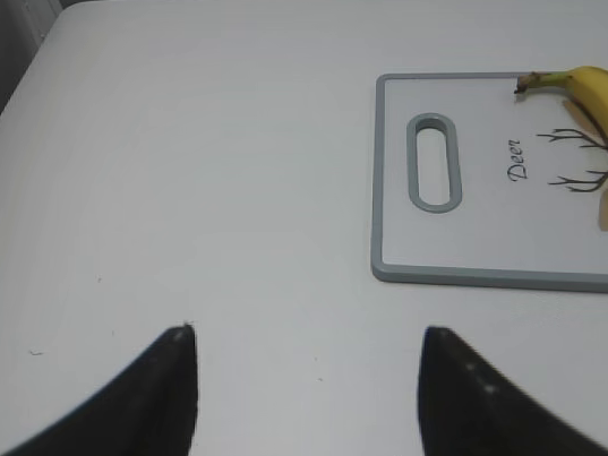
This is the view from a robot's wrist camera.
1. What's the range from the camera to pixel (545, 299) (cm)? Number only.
38.0
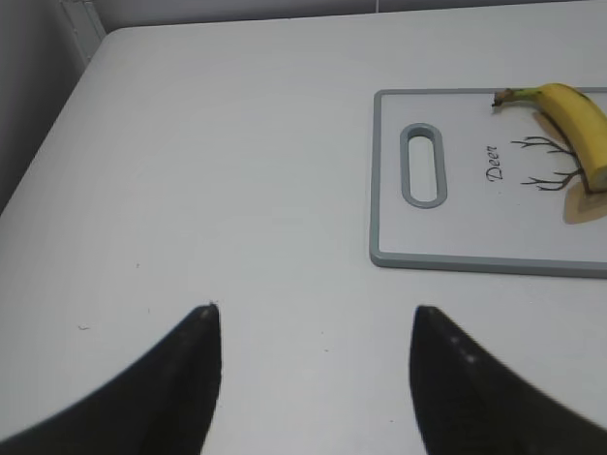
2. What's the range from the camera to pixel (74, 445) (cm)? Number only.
6.5
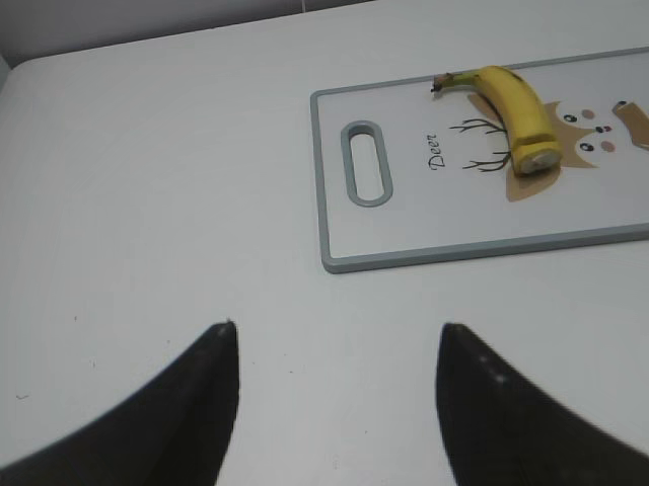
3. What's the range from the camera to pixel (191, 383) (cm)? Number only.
8.9
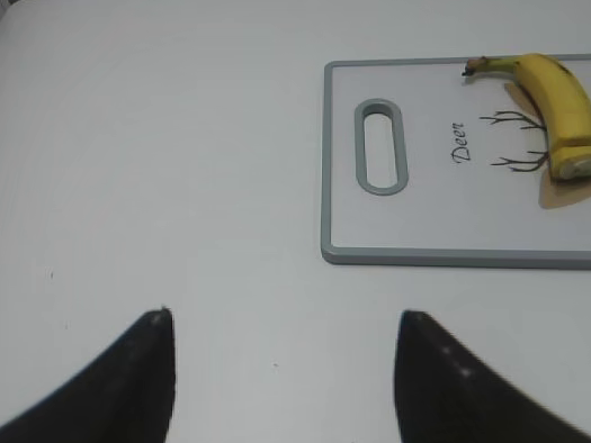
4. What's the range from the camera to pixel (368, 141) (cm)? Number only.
47.6
